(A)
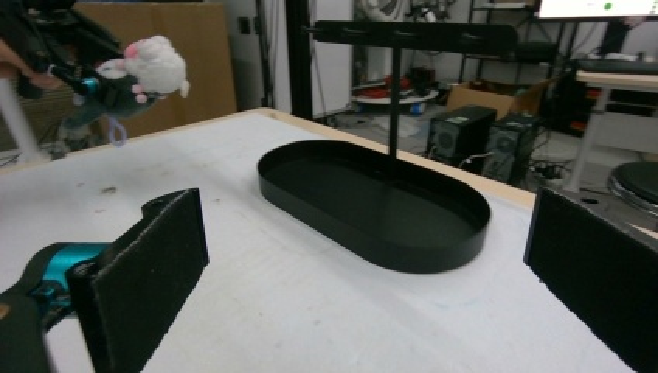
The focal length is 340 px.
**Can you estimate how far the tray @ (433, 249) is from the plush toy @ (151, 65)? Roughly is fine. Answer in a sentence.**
The direct distance between the plush toy @ (151, 65) and the tray @ (433, 249) works out to 0.31 m.

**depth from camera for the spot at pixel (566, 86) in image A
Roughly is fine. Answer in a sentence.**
The distance between the lens and the spot at pixel (566, 86) in image A is 2.32 m.

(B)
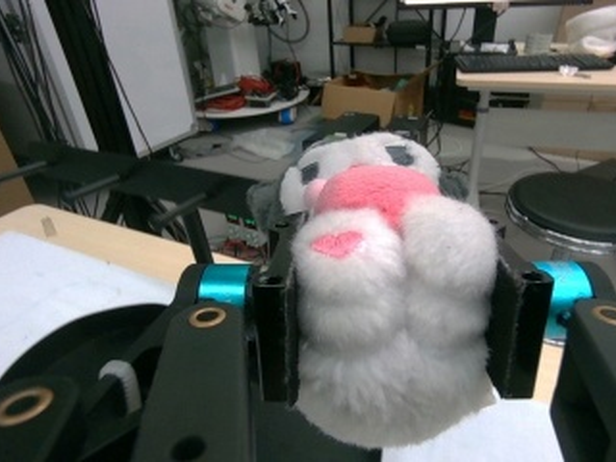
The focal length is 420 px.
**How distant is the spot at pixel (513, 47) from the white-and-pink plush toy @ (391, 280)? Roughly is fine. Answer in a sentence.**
As the crow flies, the white-and-pink plush toy @ (391, 280) to the spot at pixel (513, 47) is 1.58 m.

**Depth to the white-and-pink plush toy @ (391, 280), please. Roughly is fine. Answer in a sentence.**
In camera coordinates, the white-and-pink plush toy @ (391, 280) has a depth of 0.08 m.

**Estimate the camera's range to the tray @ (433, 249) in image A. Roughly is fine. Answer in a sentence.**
Seen from the camera, the tray @ (433, 249) in image A lies at a depth of 0.28 m.

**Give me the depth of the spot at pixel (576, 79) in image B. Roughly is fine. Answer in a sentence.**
The spot at pixel (576, 79) in image B appears at a camera distance of 1.05 m.

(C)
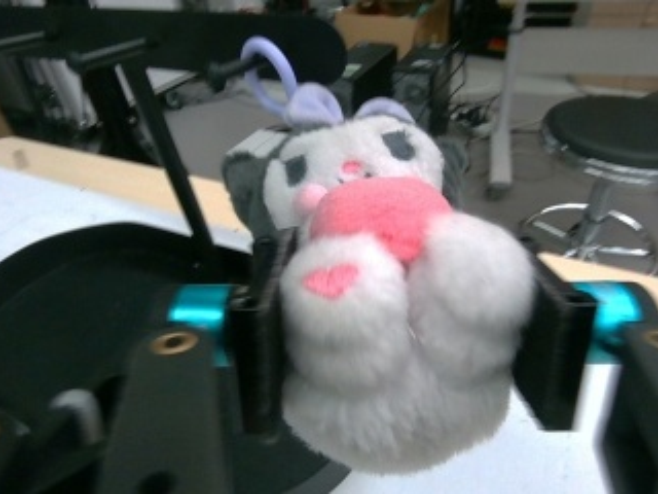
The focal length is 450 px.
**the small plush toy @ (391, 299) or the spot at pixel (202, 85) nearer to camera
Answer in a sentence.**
Between the spot at pixel (202, 85) and the small plush toy @ (391, 299), the nearer to the camera turns out to be the small plush toy @ (391, 299).

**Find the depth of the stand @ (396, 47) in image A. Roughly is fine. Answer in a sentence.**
Measured from the camera, the stand @ (396, 47) in image A is 0.35 m away.

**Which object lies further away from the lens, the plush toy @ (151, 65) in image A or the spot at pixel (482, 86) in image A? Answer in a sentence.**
Between the plush toy @ (151, 65) in image A and the spot at pixel (482, 86) in image A, the greater distance from the camera belongs to the spot at pixel (482, 86) in image A.

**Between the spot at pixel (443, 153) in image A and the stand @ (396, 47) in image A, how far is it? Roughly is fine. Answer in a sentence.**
A string stretched from the stand @ (396, 47) in image A to the spot at pixel (443, 153) in image A would measure 1.44 m.

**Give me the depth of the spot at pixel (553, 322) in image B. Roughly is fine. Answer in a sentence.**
From where the picture was taken, the spot at pixel (553, 322) in image B is about 0.08 m away.

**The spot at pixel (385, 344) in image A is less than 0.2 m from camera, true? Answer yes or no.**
No

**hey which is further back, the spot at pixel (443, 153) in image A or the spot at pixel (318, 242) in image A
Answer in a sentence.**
Of the spot at pixel (443, 153) in image A and the spot at pixel (318, 242) in image A, the camera is farther from the spot at pixel (443, 153) in image A.

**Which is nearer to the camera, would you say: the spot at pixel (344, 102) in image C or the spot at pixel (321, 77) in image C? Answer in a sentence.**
Of the spot at pixel (344, 102) in image C and the spot at pixel (321, 77) in image C, the one in front from the camera's view is the spot at pixel (321, 77) in image C.

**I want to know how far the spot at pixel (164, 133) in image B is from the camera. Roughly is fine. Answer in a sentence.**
In camera coordinates, the spot at pixel (164, 133) in image B has a depth of 2.30 m.

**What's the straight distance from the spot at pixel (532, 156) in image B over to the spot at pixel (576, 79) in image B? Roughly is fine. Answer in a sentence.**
Taking depth into account, the spot at pixel (532, 156) in image B and the spot at pixel (576, 79) in image B are 1.25 m apart.

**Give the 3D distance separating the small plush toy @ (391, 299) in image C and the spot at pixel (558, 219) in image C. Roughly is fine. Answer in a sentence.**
The distance of the small plush toy @ (391, 299) in image C from the spot at pixel (558, 219) in image C is about 1.42 m.

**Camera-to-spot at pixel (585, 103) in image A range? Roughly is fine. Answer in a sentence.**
Relative to the camera, the spot at pixel (585, 103) in image A sits at a depth of 2.29 m.

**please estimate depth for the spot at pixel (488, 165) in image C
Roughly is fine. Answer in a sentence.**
The range from the camera to the spot at pixel (488, 165) in image C is 1.64 m.

